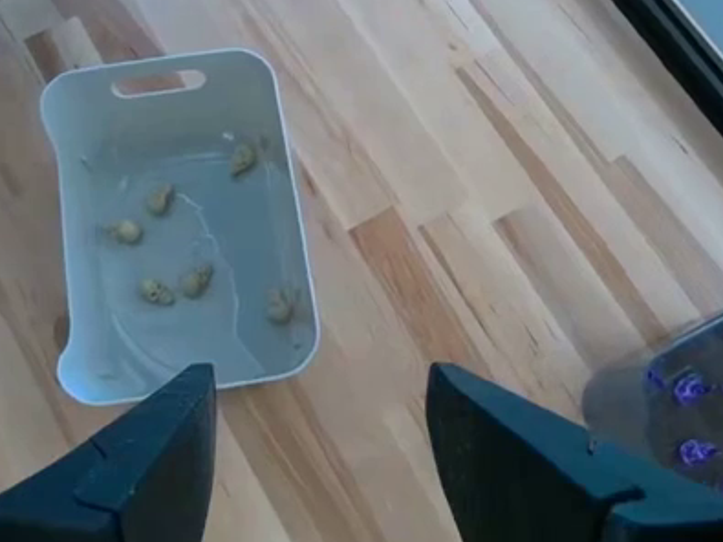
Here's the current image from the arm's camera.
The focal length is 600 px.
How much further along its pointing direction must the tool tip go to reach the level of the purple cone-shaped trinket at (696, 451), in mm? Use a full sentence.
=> The forward offset of the purple cone-shaped trinket at (696, 451) from the gripper's fingertips along the gripper's axis is 218 millimeters.
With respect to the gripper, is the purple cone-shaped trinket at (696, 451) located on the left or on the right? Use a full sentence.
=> To bring the tool in line with the purple cone-shaped trinket at (696, 451), nudge it right.
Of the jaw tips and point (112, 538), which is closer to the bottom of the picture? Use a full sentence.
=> Point (112, 538) is nearer the bottom of the picture than the jaw tips.
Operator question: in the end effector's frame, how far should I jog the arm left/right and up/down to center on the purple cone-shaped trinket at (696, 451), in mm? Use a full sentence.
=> The in-plane displacement from the gripper axis to the purple cone-shaped trinket at (696, 451) amounts to 256 millimeters to the right and 174 millimeters down.
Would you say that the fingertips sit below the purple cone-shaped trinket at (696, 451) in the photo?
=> No.
